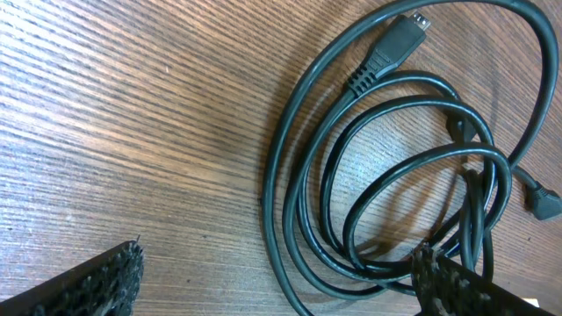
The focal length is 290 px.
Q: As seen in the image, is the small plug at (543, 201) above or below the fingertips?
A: above
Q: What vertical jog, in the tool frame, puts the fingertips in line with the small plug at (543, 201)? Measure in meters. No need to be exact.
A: down: 0.06 meters
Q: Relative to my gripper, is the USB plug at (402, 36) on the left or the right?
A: right
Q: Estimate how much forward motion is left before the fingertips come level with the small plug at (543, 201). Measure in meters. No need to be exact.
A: 0.12 meters
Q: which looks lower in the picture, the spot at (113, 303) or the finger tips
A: the spot at (113, 303)
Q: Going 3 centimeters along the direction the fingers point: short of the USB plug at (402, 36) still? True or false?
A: true
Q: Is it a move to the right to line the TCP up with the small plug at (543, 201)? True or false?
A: true
